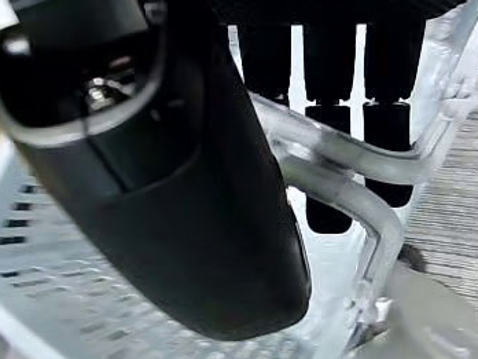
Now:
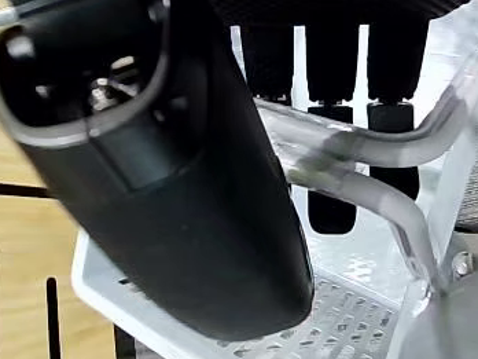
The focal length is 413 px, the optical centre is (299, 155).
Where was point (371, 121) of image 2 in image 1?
on the gripper
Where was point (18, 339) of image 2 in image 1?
out of view
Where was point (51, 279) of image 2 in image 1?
out of view
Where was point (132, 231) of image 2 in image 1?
on the gripper
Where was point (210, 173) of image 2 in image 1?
on the gripper
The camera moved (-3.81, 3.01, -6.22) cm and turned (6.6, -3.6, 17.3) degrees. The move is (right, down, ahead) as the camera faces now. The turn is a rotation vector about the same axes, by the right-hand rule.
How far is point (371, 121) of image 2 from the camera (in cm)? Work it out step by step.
Same point in image 1: it moves with the camera, so can't triangulate
Depth by eye ≈ 13.6 cm
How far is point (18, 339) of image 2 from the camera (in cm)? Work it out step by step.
Same point in image 1: out of view, so can't triangulate
Depth by eye ≈ 52.1 cm
